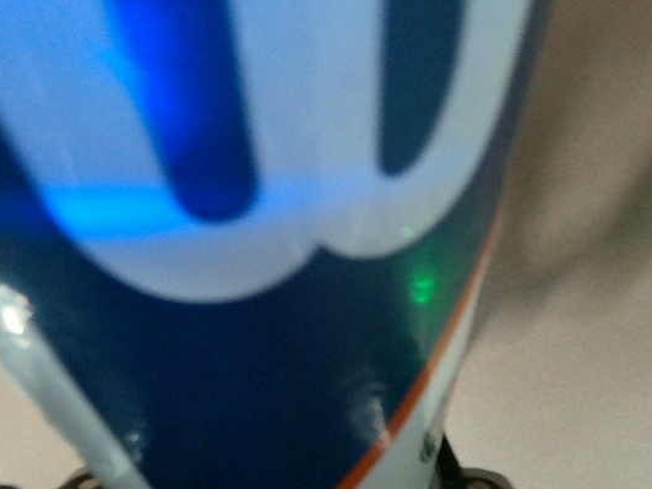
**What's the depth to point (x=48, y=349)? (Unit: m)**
Roughly 0.112m

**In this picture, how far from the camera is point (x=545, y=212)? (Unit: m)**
Roughly 0.110m

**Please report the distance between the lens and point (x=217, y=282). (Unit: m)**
Roughly 0.082m

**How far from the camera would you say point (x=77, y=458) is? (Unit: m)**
Roughly 0.234m

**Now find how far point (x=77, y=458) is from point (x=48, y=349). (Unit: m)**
Roughly 0.159m

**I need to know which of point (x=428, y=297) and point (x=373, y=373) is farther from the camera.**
Point (x=428, y=297)

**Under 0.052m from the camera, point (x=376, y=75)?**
No

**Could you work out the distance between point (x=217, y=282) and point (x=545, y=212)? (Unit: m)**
Roughly 0.076m

